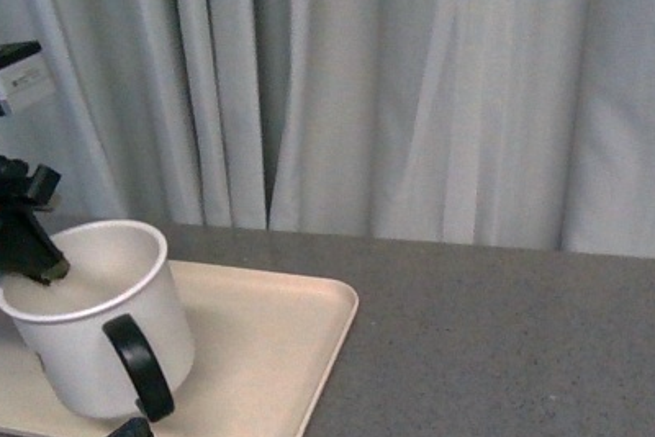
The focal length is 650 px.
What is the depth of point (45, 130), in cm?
69.9
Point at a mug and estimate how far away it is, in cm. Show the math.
Pixel: (110, 334)
Edge pixels: (43, 369), (173, 283)
Span in the image = √((173 - 43)² + (369 - 283)²) = 156 px
Physical span ≈ 9.5 cm
Depth = focal length · physical span / span in the image = 650 · 9.5 / 156 = 39.6 cm
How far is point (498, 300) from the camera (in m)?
0.58
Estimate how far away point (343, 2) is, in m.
0.56
